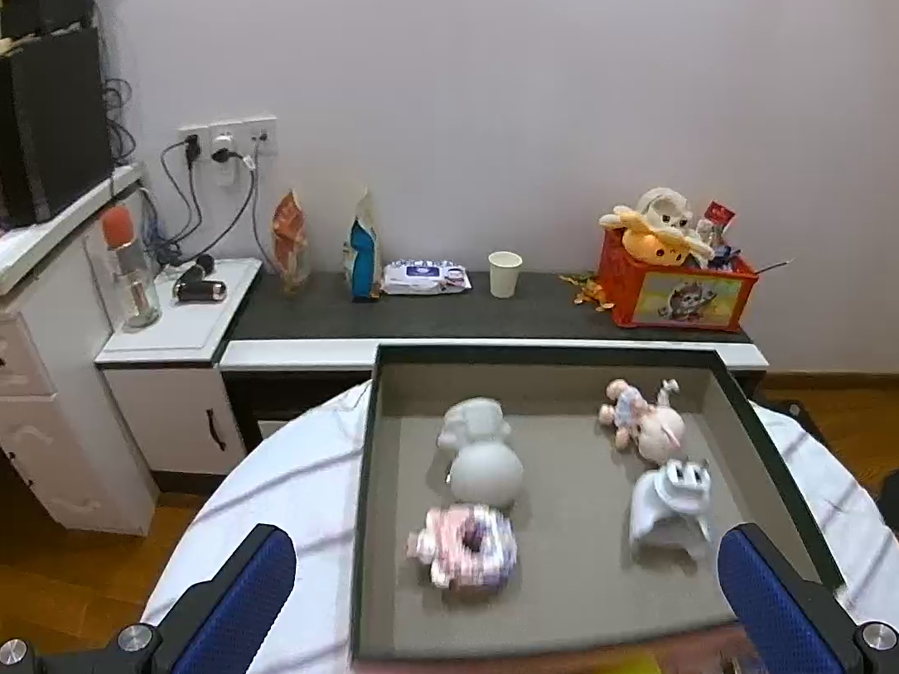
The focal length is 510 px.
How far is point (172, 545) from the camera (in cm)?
99.3
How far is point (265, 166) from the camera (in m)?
1.00
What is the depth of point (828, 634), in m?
0.07
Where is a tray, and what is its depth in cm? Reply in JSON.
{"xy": [577, 604], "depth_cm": 28.8}
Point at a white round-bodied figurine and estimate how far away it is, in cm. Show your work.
Location: (484, 473)
Opposite edges: (461, 401), (496, 507)
Size in pixels = sqrt((496 - 461)^2 + (507 - 401)^2) = 112 px
Actual size: about 7.2 cm
Depth = focal length * actual size / size in pixels = 510 * 7.2 / 112 = 32.8 cm
